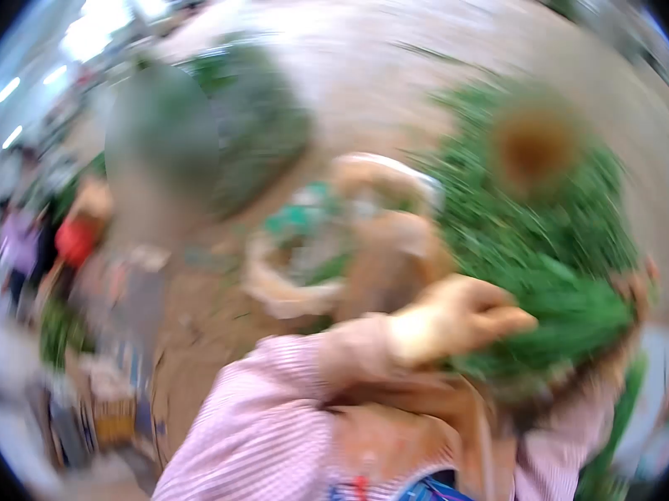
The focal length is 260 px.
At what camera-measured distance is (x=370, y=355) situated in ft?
0.78

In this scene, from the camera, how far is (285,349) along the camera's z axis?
28.6 cm

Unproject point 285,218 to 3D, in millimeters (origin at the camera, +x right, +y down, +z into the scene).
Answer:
(-156, -104, 808)

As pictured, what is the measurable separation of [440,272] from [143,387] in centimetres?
130.0

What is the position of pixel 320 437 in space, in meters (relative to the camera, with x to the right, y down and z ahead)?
(-0.013, 0.161, 0.177)

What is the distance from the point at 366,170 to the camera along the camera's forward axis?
809 mm

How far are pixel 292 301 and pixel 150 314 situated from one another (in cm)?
75.4

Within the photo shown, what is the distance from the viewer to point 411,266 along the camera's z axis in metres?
0.32

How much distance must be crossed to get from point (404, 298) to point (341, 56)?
4.452 feet

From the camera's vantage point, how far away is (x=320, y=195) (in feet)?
2.77

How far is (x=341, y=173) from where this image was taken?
843 millimetres

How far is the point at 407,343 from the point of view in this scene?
226 mm

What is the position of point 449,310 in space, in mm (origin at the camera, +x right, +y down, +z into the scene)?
(109, 57, 223)

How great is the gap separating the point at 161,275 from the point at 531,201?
142.4cm

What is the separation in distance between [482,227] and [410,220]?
1.478 ft

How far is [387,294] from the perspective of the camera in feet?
1.15

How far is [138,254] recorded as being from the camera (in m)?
1.01

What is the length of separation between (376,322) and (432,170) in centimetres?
69.0
